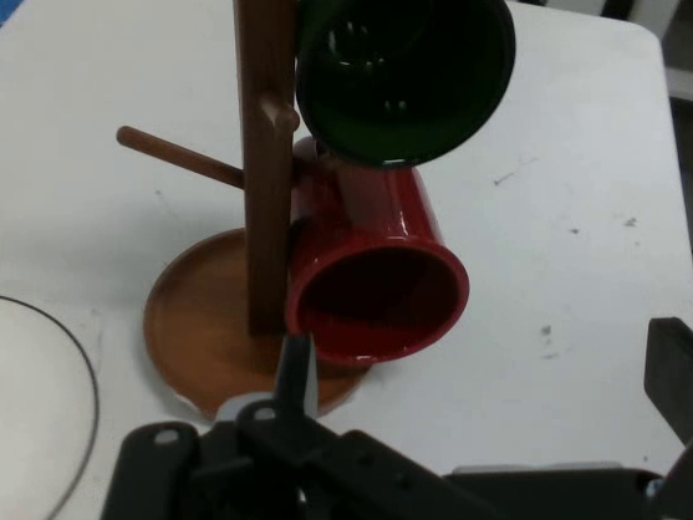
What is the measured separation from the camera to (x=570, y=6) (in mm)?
1183

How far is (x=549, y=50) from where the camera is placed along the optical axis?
27.60 inches

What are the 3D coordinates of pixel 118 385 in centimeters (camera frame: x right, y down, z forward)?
(-13.0, 7.2, 43.4)

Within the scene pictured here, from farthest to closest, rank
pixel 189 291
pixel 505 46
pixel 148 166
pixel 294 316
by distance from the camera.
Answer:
pixel 148 166 > pixel 189 291 > pixel 294 316 > pixel 505 46

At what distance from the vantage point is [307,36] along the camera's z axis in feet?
0.922

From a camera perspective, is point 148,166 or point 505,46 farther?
point 148,166

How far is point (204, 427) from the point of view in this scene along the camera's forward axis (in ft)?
1.384

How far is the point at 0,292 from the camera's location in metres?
0.468

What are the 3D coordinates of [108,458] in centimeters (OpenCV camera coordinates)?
(-12.7, 10.6, 40.6)

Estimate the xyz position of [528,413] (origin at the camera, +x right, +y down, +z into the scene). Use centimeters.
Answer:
(10.8, 9.1, 44.8)

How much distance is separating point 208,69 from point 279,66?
334 mm

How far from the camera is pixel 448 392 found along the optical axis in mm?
452

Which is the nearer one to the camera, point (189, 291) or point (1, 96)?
point (189, 291)

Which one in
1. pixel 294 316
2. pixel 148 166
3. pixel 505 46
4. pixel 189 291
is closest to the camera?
pixel 505 46

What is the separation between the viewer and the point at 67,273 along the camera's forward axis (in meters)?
0.482

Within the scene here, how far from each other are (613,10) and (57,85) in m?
0.952

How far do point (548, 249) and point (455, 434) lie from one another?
0.168 m

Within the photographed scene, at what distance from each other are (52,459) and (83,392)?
3.9 cm

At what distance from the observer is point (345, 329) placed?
42.3 centimetres

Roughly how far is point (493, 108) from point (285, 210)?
0.116 metres

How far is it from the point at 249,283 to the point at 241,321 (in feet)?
0.155

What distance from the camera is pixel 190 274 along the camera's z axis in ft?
1.558

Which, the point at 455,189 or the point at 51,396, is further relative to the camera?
the point at 455,189
